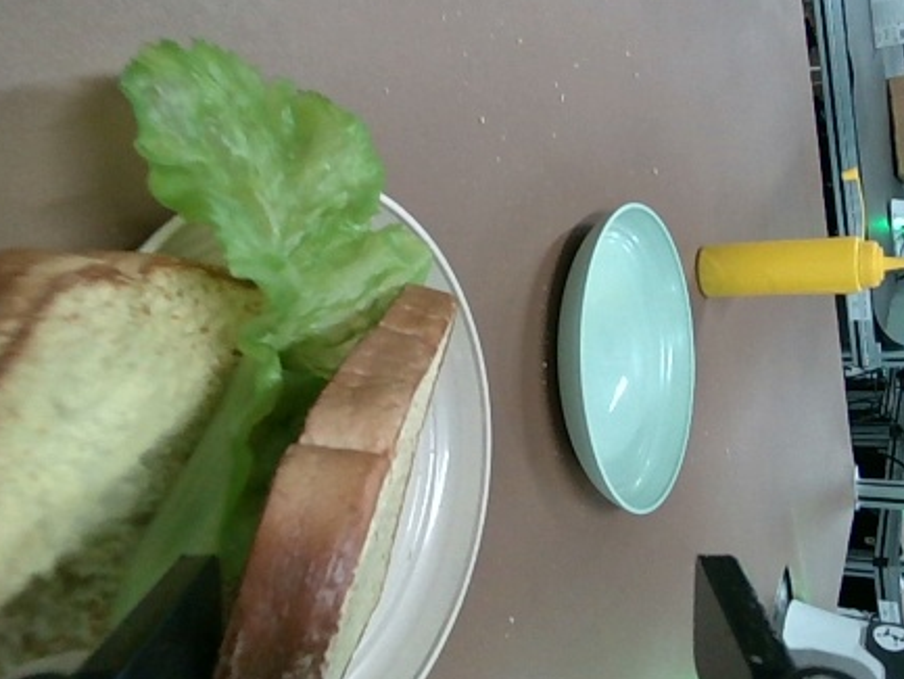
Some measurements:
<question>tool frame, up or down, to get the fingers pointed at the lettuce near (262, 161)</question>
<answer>up</answer>
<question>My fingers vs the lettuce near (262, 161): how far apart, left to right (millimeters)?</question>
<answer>59 to the left</answer>
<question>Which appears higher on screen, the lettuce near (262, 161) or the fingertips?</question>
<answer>the lettuce near (262, 161)</answer>
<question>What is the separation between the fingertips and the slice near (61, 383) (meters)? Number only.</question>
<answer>0.090</answer>
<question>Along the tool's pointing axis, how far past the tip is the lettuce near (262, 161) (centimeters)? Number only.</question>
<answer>6.6</answer>
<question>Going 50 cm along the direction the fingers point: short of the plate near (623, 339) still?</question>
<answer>no</answer>
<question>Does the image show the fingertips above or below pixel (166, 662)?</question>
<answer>above</answer>
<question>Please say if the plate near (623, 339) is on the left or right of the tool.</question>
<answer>right</answer>
